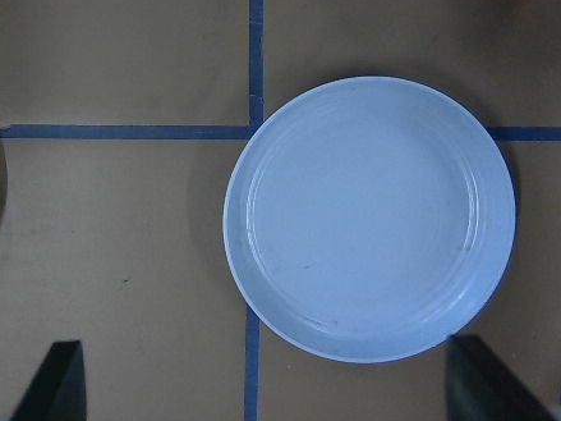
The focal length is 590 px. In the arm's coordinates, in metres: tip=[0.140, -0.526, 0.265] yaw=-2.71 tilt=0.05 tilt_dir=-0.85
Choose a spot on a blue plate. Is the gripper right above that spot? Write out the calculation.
Blue plate: at (369, 213)
Where the gripper would land: (241, 202)
Gap right in the picture ≈ 0.093 m
Gap up in the picture ≈ -0.011 m
Picture right, in the arm's axes = (cos(yaw), sin(yaw)) = (cos(-2.71), sin(-2.71)) = (-0.908, -0.418)
Picture up, in the arm's axes = (-sin(yaw), cos(yaw)) = (0.418, -0.908)
Move = gap right · picture right + gap up · picture up = 0.093 · (-0.908, -0.418) + (-0.011) · (0.418, -0.908) = (-0.089, -0.029) m
New position = tip + move = (0.140, -0.526) + (-0.089, -0.029) = (0.051, -0.555) m
Distance to move = √((-0.089)² + (-0.029)²) = 0.094 m
Lined up (within 0.02 m)? 0.094 ≥ 0.02, so no
